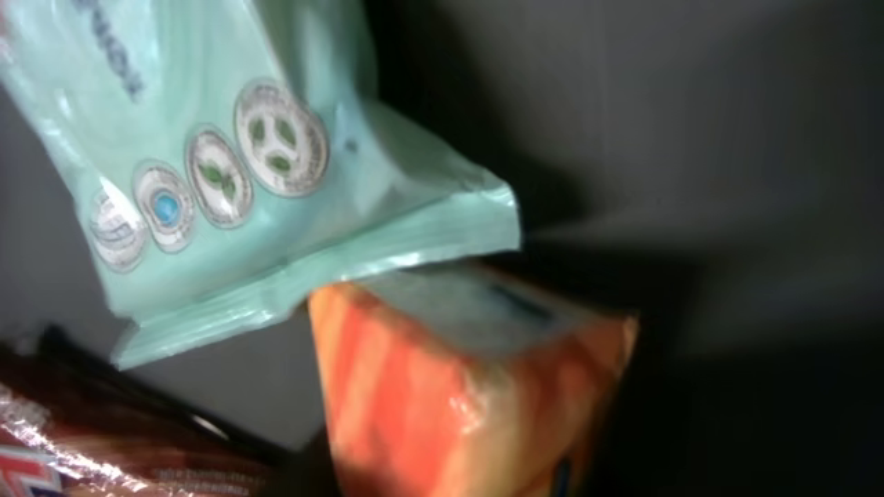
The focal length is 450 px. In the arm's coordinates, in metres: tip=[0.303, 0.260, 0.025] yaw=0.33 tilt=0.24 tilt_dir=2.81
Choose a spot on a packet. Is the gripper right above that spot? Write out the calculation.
Packet: pixel (142, 89)
Spot straight below the gripper: (446, 389)
Error right in the image: about -0.054 m
Error up in the image: about 0.064 m
Image right, in the arm's axes = (cos(yaw), sin(yaw)) = (cos(0.33), sin(0.33)) = (0.946, 0.324)
Image up, in the arm's axes = (-sin(yaw), cos(yaw)) = (-0.324, 0.946)
Move = error right * image right + error up * image up = -0.054 * (0.946, 0.324) + 0.064 * (-0.324, 0.946) = (-0.072, 0.043) m
Target = tip + move = (0.303, 0.260) + (-0.072, 0.043) = (0.231, 0.303) m
Length of the move = sqrt((-0.072)^2 + 0.043^2) = 0.084 m
Lined up (within 0.02 m)? 0.084 >= 0.02, so no
